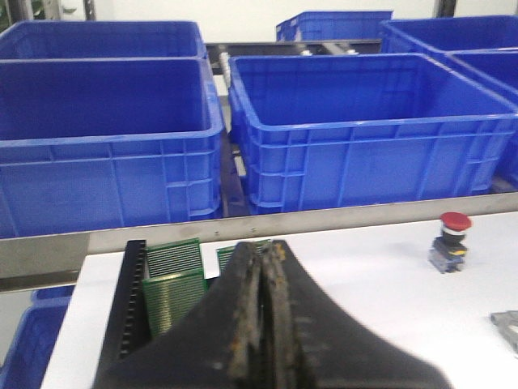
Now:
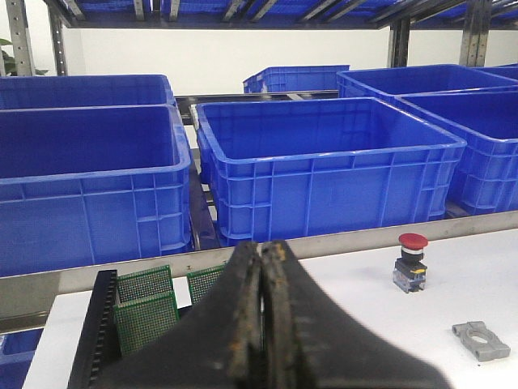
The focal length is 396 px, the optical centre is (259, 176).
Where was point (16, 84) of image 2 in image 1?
[44, 29]
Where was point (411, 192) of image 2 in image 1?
[456, 165]
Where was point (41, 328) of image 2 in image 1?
[73, 285]
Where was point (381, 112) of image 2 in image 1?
[429, 71]
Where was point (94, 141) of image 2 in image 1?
[123, 95]
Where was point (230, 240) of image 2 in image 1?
[259, 208]
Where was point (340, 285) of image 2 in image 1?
[372, 261]
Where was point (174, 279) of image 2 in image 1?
[203, 246]
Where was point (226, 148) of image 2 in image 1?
[258, 108]
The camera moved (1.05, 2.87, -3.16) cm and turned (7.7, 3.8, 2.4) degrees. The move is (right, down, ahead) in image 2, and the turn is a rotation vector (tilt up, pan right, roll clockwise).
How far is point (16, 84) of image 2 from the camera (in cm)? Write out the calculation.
Same point in image 1: (44, 29)
Lens distortion: small
With the camera's turn undone = (44, 29) rotated by (-7.7, -3.8, -2.4) degrees = (13, 92)
Shift in y = 92 - 84 = 8 px, too small to triangulate
Depth ≈ 102.0 cm
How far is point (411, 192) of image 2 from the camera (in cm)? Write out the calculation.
Same point in image 1: (456, 165)
Lens distortion: small
With the camera's turn undone = (456, 165) rotated by (-7.7, -3.8, -2.4) degrees = (425, 210)
Shift in y = 210 - 192 = 18 px
Pixels from centre = 210 - 176 = 34 px
Depth = (focal length · move down - pixels from centre · move ahead) / shift = (396 · 2.87 - 34 · (-3.16)) / 18 = (1136.52 - (-107.44)) / 18 = 1243.96 / 18 = 69.1 cm
